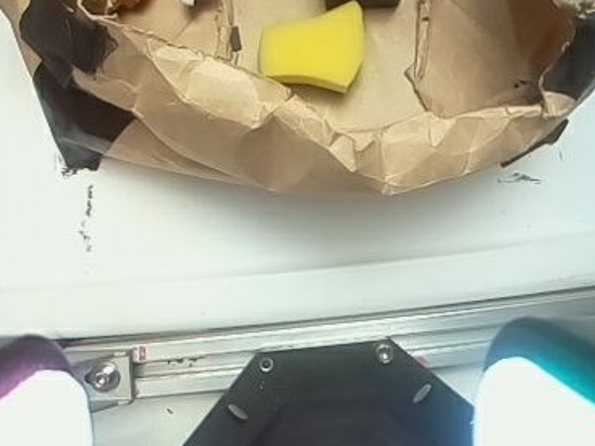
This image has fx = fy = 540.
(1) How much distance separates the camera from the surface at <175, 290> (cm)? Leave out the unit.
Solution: 28.7
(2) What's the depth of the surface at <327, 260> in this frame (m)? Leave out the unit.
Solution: 0.290
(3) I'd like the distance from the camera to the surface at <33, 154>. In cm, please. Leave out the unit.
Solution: 28.4
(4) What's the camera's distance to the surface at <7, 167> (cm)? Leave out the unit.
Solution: 28.3
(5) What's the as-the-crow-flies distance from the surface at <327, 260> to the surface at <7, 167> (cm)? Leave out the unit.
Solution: 18.5
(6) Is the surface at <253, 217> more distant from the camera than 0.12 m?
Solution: yes
